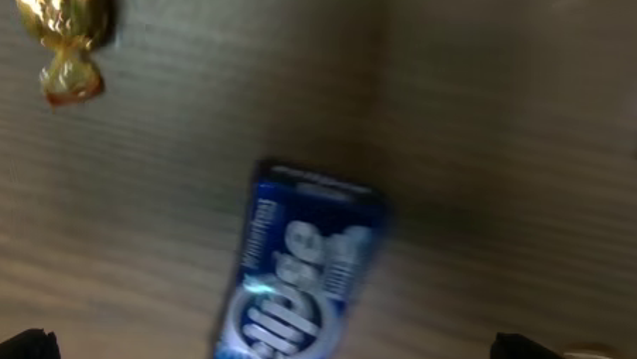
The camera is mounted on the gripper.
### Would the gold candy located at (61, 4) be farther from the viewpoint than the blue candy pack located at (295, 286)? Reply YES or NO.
NO

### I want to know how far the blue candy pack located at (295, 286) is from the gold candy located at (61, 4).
10.1 centimetres

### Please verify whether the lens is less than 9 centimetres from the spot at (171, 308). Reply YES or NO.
NO

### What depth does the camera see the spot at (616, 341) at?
16.2 centimetres

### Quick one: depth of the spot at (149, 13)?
12.9 centimetres

